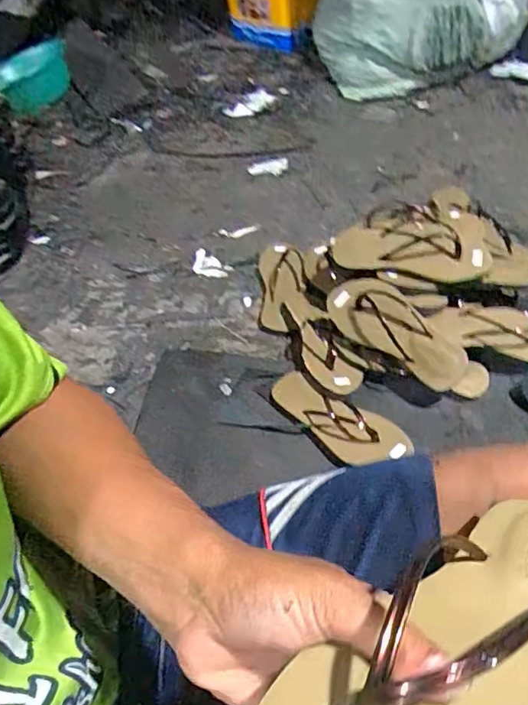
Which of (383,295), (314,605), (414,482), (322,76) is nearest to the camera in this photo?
(314,605)

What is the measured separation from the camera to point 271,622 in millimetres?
198

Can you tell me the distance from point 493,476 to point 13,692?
325mm

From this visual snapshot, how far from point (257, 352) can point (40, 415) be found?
1.794 ft

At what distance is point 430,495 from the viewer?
341mm

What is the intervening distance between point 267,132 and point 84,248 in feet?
1.775

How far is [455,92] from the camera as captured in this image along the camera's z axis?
144.7 cm

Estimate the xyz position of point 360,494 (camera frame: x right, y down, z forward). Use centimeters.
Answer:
(7.3, 10.9, 36.4)

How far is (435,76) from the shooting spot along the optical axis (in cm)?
146.3

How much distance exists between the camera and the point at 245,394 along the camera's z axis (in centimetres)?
80.3

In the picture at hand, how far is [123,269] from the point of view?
3.575ft

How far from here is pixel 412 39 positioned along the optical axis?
135.2 cm

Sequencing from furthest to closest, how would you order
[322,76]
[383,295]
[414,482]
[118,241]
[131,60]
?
[131,60] > [322,76] > [118,241] > [383,295] > [414,482]

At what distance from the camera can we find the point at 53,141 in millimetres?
1482

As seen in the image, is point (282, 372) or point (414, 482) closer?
point (414, 482)

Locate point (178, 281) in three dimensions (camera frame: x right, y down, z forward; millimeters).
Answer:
(-145, -108, 1031)

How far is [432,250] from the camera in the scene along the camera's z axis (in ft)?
2.528

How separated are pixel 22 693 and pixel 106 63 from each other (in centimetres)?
172.2

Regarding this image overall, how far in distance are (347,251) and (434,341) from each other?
0.734 ft

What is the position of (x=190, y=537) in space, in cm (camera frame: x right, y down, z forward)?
(-3.5, 9.3, 24.5)

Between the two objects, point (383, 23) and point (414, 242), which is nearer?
point (414, 242)

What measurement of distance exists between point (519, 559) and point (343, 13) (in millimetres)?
1474

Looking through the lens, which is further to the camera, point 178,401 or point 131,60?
point 131,60
